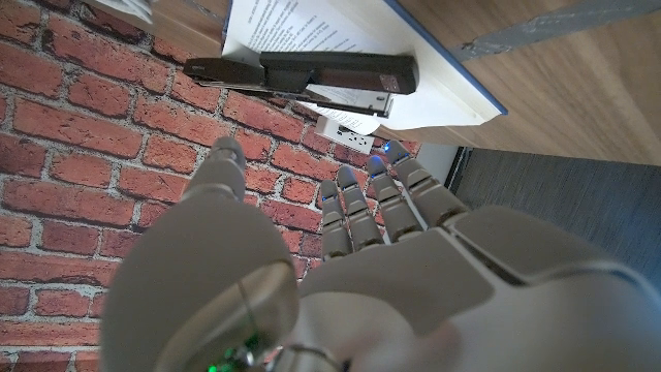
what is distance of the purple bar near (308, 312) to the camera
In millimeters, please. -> not in the image
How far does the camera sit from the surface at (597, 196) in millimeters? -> 1035
